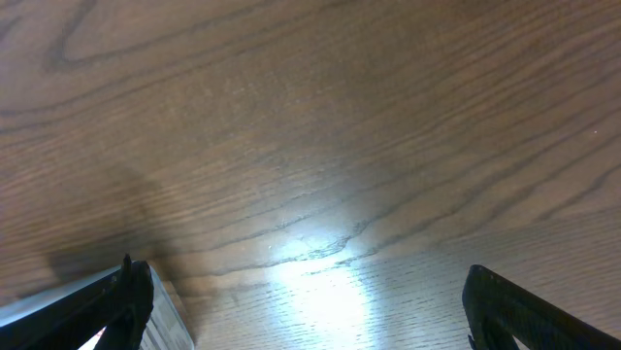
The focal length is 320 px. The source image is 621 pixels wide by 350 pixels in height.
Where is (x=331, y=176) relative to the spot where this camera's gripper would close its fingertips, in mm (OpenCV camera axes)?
(19, -33, 153)

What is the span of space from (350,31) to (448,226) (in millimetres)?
163

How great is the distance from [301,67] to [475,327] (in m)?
0.194

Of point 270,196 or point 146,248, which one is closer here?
point 270,196

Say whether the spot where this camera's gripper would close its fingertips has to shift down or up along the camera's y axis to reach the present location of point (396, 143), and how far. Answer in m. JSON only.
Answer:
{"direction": "up", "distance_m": 0.057}

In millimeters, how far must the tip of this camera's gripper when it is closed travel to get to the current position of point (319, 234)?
168

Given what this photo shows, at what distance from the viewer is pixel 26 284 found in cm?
32.5

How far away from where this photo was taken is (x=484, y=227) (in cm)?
24.0

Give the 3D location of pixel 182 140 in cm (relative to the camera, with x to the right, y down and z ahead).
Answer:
(-10.3, -2.7, 25.9)

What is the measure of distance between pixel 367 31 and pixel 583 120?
159 millimetres

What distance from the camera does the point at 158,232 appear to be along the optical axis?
28.5 centimetres

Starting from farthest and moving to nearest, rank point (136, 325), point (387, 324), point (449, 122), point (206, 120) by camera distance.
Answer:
point (387, 324), point (206, 120), point (449, 122), point (136, 325)

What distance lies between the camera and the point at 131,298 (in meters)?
0.084

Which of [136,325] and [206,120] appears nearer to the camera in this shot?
[136,325]

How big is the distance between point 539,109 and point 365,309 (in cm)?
20.4

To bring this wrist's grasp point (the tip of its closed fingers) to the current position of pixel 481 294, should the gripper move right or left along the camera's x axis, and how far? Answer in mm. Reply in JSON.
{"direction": "right", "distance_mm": 49}

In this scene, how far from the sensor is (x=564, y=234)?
0.232 meters

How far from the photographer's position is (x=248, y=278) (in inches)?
11.12

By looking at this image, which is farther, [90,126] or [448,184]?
[90,126]

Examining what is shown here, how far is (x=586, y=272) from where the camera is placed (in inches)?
9.30

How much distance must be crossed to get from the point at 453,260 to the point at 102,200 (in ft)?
1.015

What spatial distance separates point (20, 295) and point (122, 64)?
10.90 inches

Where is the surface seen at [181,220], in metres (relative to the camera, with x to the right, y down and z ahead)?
(-0.111, 0.041, 0.278)

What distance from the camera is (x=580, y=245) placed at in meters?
0.232

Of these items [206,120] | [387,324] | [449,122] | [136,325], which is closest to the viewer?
[136,325]

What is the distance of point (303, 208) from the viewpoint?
0.846 ft

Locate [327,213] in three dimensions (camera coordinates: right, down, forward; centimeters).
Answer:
(1.6, 3.2, 25.6)
